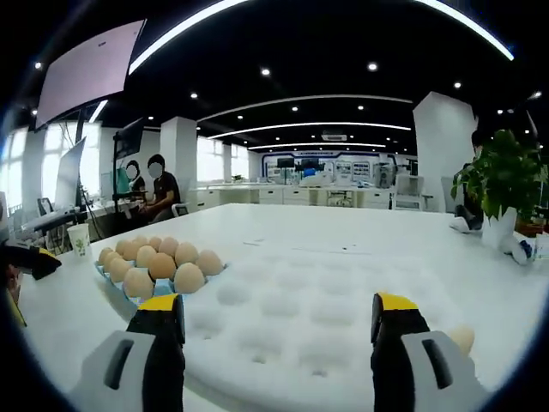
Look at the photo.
Prompt: From the camera's viewpoint, is the white tray at pixel 292,309 closer in than pixel 328,335?
Response: No.

Prompt: I'd like the distance from the camera to pixel 173,281. [inches] Tell me briefly.
Response: Around 7.6in.

Prompt: Tell me the distance from the viewpoint to pixel 246,111. [inches] Tell me briefly.
Response: About 168.8in.

Prompt: Can you tell how far pixel 256,298 is from the camera, in inches? Tell me briefly.
Response: Maybe 6.8in.

Prompt: depth of pixel 240,106
[inches] Tell me briefly.
Response: Approximately 150.0in.

